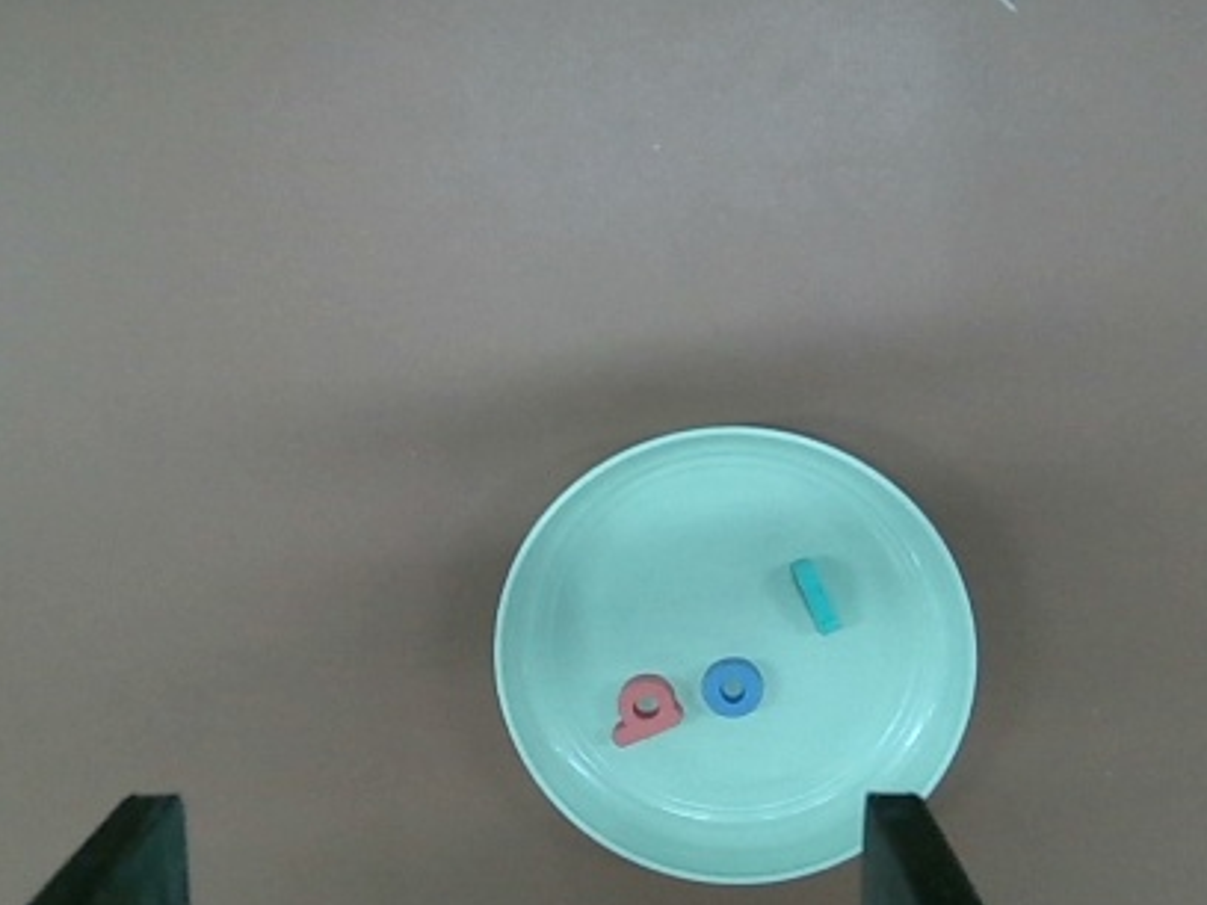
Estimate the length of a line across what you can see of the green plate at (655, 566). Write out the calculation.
Physical size ≈ 19.7 cm
Edges: (554, 803), (909, 504)
Size in the image = √((909 - 554)² + (803 - 504)²) = 464 px
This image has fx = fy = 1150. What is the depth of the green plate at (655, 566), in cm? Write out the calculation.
Depth = focal length × physical size / size in the image = 1150 × 19.7 / 464 = 48.8 cm
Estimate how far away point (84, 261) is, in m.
0.497
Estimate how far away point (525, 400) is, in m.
0.490
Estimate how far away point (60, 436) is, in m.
0.510
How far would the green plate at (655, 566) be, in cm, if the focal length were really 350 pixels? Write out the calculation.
Depth = focal length × physical size / size in the image = 350 × 19.7 / 464 = 14.9 cm
